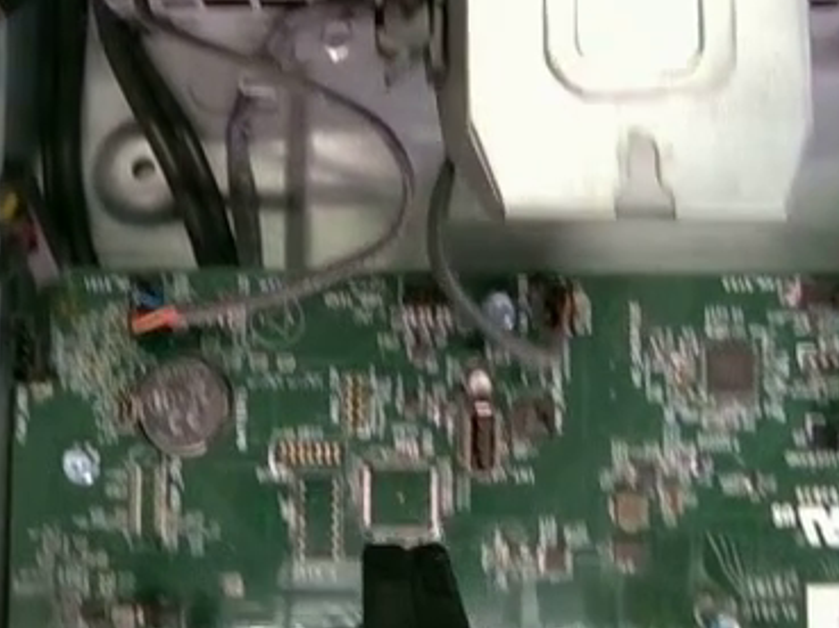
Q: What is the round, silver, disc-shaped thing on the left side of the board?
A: It is a coin cell battery.
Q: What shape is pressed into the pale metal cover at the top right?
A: It has a raised or pressed outline shaped like a U with rounded corners.
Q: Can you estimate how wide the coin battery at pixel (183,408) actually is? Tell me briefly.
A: The width of the coin battery at pixel (183,408) is 2.0cm.
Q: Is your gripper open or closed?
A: My gripper looks closed, with its black fingers together at the bottom of the view.
